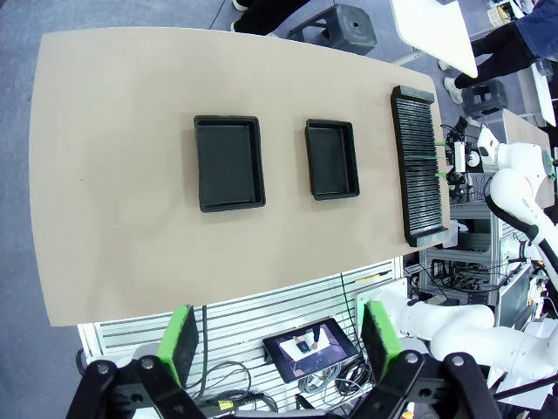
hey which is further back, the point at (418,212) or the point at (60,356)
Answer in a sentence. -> As for the point at (418,212) and the point at (60,356), the farther away is the point at (60,356).
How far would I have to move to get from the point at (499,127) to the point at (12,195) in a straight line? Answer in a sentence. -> The Euclidean distance from the point at (499,127) to the point at (12,195) measures 430.0 cm.
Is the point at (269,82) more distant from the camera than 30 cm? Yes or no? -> Yes
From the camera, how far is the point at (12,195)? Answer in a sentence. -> The point at (12,195) appears at a camera distance of 104.9 cm.
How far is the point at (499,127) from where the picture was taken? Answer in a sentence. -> The point at (499,127) sits 293.9 cm from the camera.
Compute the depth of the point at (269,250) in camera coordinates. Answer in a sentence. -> The depth at the point at (269,250) is 69.2 cm.
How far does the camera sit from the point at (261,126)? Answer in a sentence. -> Relative to the camera, the point at (261,126) sits at a depth of 67.7 cm.
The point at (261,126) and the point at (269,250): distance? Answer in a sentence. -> The point at (269,250) lies at a distance from the point at (261,126) of about 27.4 cm.
